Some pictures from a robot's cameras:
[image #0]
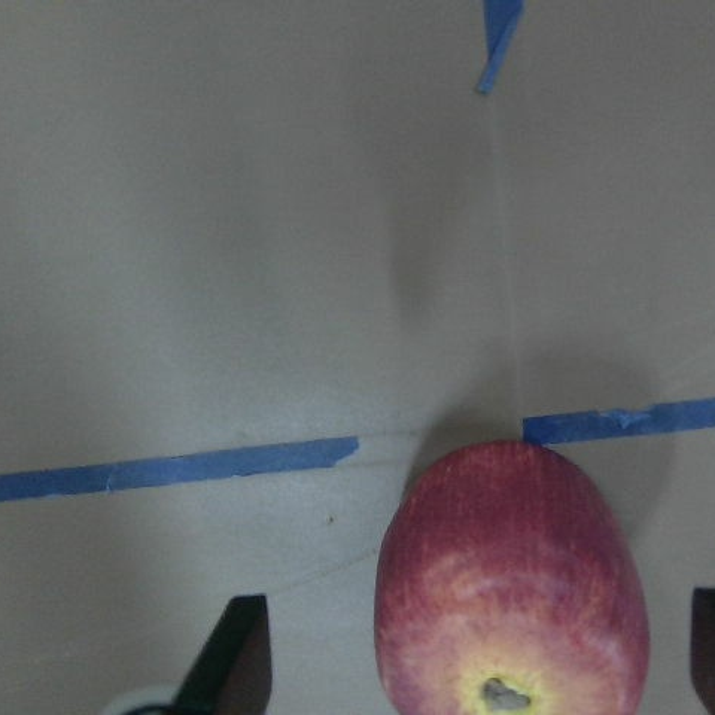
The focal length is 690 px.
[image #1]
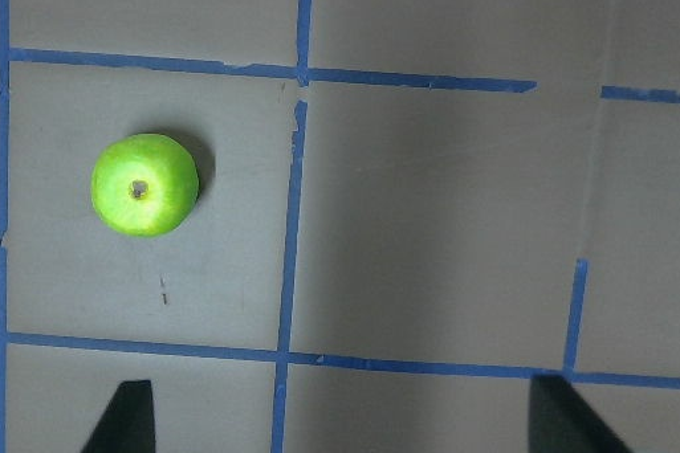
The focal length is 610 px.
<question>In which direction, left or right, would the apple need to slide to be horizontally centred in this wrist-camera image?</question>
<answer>Right.</answer>
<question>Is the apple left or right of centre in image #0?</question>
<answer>Right.</answer>
